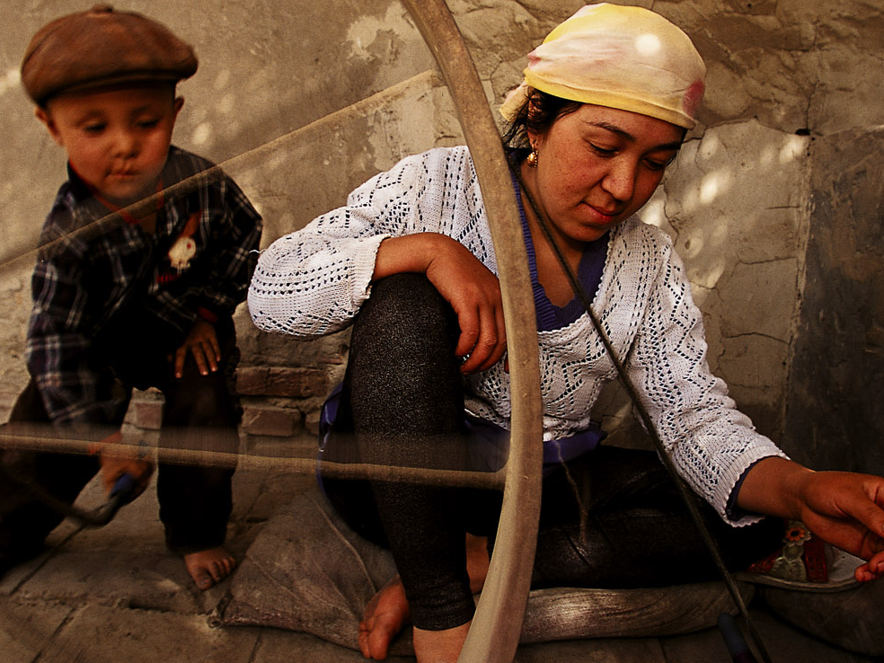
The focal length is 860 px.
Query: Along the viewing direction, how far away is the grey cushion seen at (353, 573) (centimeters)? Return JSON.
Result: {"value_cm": 127.3}
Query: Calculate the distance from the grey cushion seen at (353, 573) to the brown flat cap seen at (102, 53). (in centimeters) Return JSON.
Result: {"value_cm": 78.6}
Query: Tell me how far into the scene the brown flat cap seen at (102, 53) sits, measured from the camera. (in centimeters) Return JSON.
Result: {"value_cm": 99.4}
